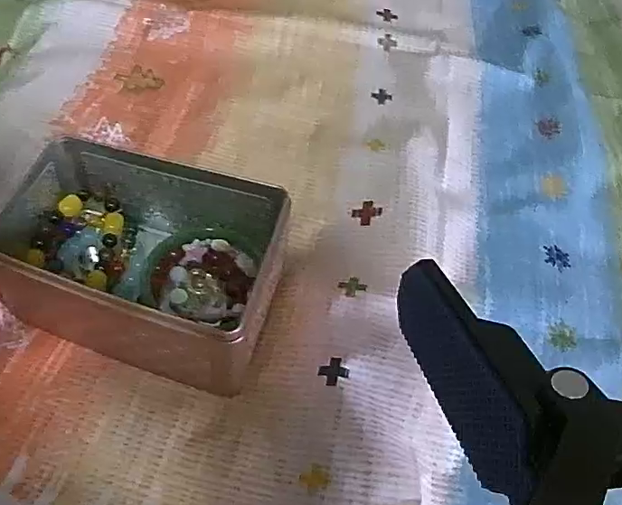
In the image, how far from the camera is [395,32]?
443 millimetres

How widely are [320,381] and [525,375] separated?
0.674 feet

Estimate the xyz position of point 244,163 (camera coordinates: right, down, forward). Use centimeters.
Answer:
(-4.6, -6.2, 37.9)

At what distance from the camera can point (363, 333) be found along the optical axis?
0.301 meters

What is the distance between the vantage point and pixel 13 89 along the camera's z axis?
382mm

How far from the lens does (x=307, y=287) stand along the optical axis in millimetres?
326

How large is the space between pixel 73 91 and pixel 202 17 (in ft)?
0.428

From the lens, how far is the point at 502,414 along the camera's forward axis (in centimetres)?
8.3

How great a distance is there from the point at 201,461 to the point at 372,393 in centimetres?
9.0

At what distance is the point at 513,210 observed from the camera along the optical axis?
0.374 metres

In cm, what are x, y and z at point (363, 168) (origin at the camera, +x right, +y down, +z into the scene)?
(3.7, -5.6, 37.8)

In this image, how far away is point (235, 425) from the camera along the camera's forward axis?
274mm

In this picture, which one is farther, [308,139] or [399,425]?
[308,139]

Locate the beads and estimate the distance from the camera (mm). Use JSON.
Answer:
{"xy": [83, 232], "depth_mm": 318}

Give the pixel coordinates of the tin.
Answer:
[269,223]

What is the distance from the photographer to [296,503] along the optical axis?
0.248 metres

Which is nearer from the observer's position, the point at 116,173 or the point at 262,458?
the point at 262,458

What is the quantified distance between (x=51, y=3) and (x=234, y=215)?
0.307 meters
